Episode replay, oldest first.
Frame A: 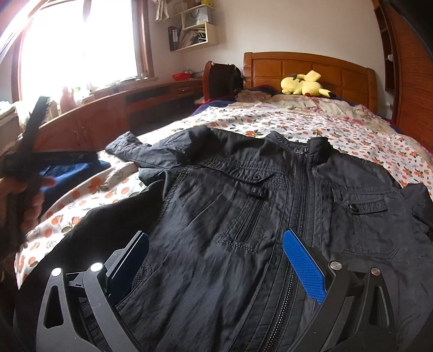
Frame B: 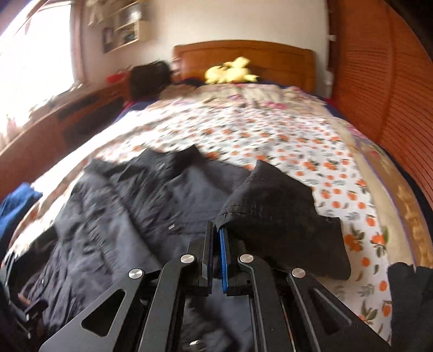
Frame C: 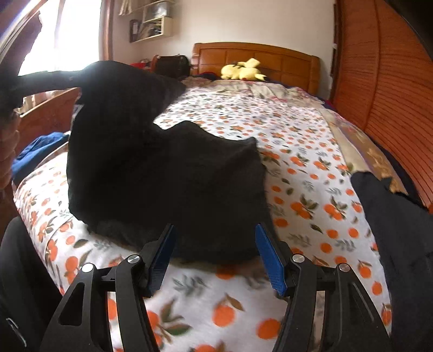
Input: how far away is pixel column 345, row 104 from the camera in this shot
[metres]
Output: It's roughly 0.887 metres from the lens.
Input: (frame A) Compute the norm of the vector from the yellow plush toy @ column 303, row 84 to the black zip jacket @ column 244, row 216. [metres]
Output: Looks like 1.522 metres.
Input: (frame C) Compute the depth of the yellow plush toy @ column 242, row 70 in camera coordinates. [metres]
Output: It's about 1.386 metres away.
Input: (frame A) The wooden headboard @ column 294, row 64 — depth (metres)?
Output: 1.212 metres, roughly.
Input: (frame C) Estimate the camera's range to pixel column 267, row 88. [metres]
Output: 1.239 metres or so.
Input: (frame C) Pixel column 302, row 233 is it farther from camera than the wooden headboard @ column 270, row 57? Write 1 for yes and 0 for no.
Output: 0
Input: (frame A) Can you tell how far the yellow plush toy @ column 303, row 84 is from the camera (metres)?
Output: Roughly 1.145 metres.
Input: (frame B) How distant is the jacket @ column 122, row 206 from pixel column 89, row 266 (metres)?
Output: It comes to 0.143 metres.
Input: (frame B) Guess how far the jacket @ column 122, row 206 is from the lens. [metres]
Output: It's roughly 0.298 metres from the lens.
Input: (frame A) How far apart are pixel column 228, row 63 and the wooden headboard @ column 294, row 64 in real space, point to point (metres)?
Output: 0.795 metres
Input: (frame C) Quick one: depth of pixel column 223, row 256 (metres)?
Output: The depth is 0.162 metres.
